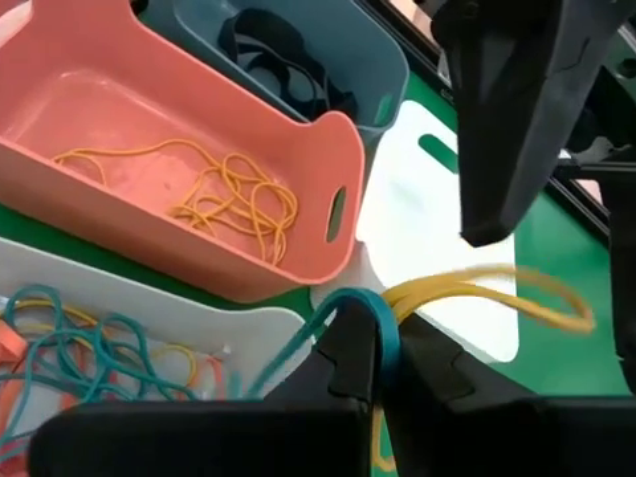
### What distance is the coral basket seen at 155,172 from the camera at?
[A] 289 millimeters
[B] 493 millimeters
[A]

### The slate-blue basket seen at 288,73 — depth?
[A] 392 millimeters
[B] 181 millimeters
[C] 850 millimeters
[A]

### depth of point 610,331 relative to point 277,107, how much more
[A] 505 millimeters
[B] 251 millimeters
[B]

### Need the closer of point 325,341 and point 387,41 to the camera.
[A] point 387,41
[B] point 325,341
[B]

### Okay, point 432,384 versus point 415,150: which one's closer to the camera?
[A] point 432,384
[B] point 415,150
[A]

